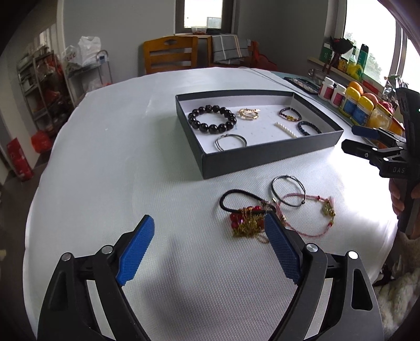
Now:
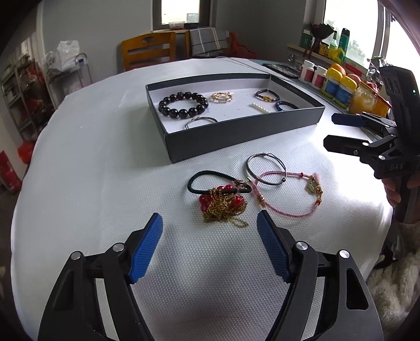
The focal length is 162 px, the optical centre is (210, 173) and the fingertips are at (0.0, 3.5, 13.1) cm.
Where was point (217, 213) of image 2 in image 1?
[246, 230]
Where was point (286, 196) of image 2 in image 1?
[304, 218]
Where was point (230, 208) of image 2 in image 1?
[257, 227]
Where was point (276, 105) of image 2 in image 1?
[298, 125]
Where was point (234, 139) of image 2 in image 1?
[261, 160]
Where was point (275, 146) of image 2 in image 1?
[297, 168]
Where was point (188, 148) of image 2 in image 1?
[220, 166]
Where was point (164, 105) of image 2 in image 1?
[194, 117]
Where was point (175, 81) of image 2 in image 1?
[204, 93]
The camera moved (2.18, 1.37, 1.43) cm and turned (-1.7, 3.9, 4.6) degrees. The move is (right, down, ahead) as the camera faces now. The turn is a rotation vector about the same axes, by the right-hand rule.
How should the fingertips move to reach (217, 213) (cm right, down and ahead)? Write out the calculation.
Same point in image 1: (246, 230)
Lens distortion: too large to triangulate
Depth by eye: about 12.7 cm
Right of the camera = (x - centre x) * depth / focal length = (217 - 210) * 12.7 / 162 = 0.5 cm
Down from the camera = (y - centre y) * depth / focal length = (213 - 173) * 12.7 / 162 = 3.1 cm
Offset = (right, down, depth) - fingertips = (0.5, 3.1, 12.7) - (0.0, 3.5, 13.1) = (0.5, -0.4, -0.4) cm
Is that point where the fingertips would close? yes
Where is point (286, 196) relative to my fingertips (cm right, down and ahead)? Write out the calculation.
Same point in image 1: (304, 218)
Lens distortion: too large to triangulate
Depth by eye: about 15.4 cm
Right of the camera: about 8.0 cm
Down from the camera: about 2.4 cm
Offset = (right, down, depth) - fingertips = (8.0, 2.4, 15.4) - (0.0, 3.5, 13.1) = (8.0, -1.1, 2.3) cm
Is that point where the fingertips would close? no
